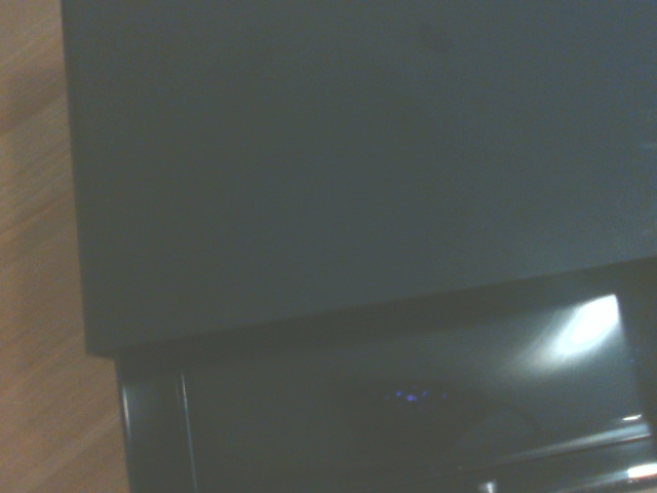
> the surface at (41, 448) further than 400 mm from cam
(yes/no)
no
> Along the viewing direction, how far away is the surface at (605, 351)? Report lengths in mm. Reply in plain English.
From where the picture was taken, the surface at (605, 351) is about 260 mm away.
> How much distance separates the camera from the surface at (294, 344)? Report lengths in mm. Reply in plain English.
The estimated depth of the surface at (294, 344) from the camera is 262 mm.
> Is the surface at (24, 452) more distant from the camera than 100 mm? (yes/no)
yes
